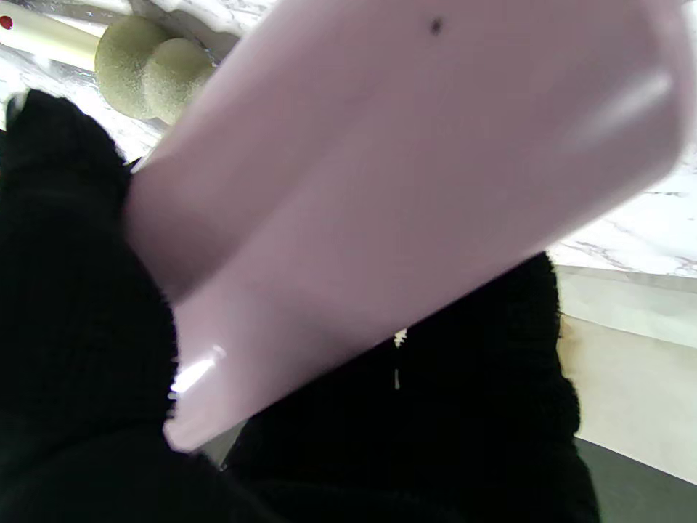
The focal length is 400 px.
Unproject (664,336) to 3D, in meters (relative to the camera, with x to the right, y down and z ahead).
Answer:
(0.363, 0.087, 0.460)

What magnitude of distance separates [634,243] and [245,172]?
0.342 metres

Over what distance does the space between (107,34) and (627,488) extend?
64.0 cm

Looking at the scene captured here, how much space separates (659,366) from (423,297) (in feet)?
1.688

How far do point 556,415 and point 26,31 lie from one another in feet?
1.207

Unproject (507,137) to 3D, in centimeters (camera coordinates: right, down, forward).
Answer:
(2.8, -2.2, 7.2)

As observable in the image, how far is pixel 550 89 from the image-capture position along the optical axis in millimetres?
68

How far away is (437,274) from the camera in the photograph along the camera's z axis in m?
0.088

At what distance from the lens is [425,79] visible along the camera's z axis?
6.9 centimetres

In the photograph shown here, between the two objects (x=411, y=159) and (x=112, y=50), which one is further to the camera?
(x=112, y=50)

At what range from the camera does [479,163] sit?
2.94 inches

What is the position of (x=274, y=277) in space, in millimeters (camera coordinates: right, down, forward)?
(-16, 4, 86)

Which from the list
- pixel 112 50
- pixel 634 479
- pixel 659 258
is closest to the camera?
pixel 112 50

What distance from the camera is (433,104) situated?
0.071 metres

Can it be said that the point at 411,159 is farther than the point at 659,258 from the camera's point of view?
No

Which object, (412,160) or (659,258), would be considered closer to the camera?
(412,160)

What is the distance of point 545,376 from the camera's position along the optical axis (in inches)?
3.85

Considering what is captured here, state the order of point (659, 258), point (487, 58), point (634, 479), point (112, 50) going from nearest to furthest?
1. point (487, 58)
2. point (112, 50)
3. point (659, 258)
4. point (634, 479)

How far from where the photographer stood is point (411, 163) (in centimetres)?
7.5

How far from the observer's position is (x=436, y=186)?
77 mm

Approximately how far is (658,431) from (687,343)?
0.103 m

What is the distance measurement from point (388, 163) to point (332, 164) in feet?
0.034

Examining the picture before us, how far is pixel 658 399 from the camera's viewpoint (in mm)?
450
